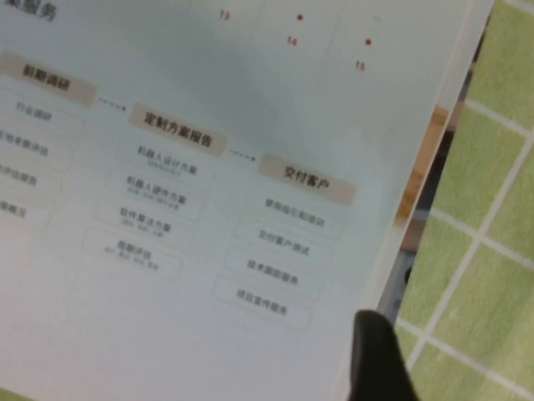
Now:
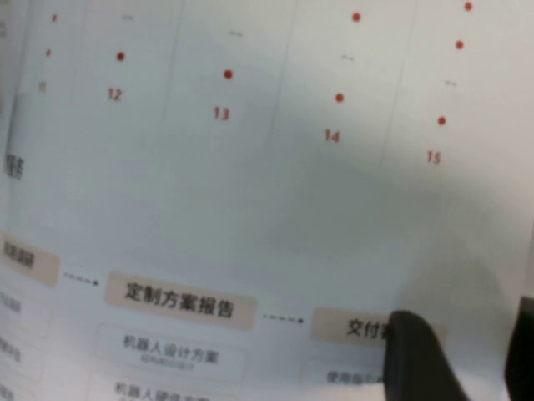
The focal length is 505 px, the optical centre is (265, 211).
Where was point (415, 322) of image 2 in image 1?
on the gripper
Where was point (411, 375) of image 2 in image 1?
on the gripper
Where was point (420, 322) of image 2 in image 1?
on the gripper
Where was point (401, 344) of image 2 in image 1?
on the gripper
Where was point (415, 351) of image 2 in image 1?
on the gripper
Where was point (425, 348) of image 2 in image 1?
on the gripper
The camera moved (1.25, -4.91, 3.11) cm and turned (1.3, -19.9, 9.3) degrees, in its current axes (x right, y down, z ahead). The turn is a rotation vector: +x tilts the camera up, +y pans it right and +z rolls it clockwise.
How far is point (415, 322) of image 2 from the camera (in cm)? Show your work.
In image 1: it moves with the camera, so can't triangulate
Estimated depth ≈ 10.7 cm
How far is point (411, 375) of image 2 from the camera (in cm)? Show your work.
In image 1: it moves with the camera, so can't triangulate
Estimated depth ≈ 8.7 cm
